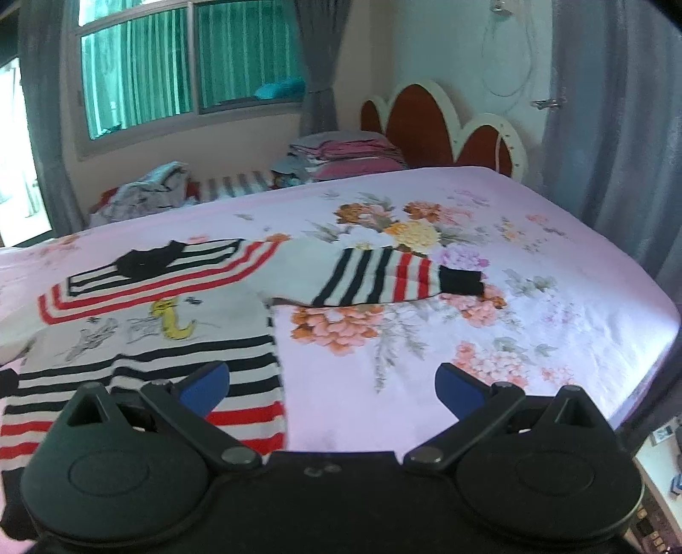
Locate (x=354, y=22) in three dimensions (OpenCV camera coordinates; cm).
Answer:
(13.2, -188.6, 163.9)

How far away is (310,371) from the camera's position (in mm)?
362

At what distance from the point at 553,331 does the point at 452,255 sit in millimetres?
237

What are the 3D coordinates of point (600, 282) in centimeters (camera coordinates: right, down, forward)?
(53.6, -1.6, 47.6)

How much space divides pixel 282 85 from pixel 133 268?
2116 mm

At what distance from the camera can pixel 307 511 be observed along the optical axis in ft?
0.14

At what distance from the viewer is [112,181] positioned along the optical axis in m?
1.66

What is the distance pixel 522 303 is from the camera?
44.7cm

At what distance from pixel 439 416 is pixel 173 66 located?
2.89 metres

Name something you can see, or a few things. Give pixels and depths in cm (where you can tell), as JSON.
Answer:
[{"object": "pink flowered sheet", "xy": [532, 264], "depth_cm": 53.1}, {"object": "grey curtain", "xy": [617, 149]}]

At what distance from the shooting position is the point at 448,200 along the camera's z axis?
0.76m

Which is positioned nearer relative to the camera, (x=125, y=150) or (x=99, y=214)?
(x=99, y=214)

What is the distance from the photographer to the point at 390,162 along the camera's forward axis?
52.60 inches

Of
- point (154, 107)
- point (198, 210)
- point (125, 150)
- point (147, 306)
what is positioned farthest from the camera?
point (154, 107)

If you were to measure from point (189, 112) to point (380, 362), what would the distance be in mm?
2107

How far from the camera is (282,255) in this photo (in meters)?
0.57

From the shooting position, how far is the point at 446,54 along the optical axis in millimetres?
1189

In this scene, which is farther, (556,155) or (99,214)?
(99,214)
